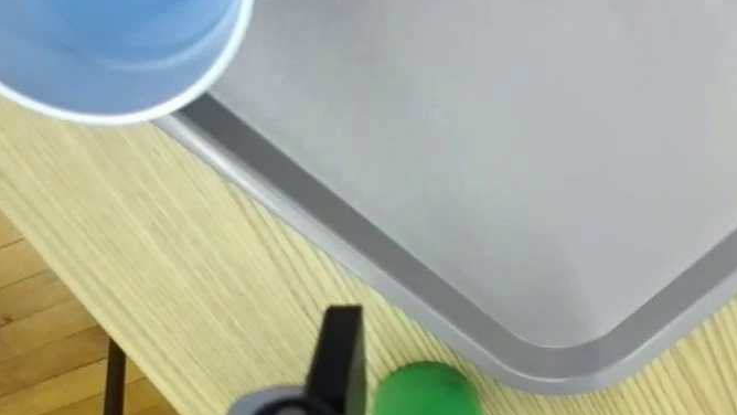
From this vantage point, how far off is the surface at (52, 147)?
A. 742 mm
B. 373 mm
B

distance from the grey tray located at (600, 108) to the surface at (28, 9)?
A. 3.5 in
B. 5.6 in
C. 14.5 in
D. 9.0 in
D

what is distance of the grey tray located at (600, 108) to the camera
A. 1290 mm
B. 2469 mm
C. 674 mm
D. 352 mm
D

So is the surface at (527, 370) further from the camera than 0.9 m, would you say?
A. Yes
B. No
B

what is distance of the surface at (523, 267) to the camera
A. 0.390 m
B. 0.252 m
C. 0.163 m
A

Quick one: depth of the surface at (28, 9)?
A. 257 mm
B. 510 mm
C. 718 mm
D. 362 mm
A

